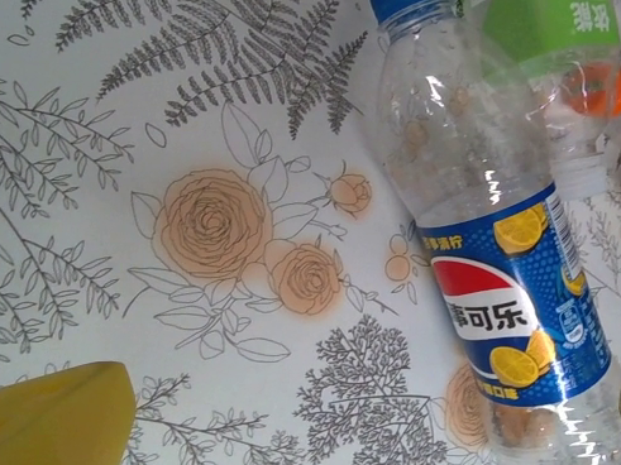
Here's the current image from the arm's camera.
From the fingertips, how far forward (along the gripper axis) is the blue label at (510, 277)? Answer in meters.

Roughly 0.077 meters ahead of the tips.

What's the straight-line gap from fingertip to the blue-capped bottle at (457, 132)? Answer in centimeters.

I'd put it at 10.8 centimeters.

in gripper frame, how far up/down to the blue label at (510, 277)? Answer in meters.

It's 0.029 meters down.

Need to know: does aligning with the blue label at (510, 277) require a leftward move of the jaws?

no

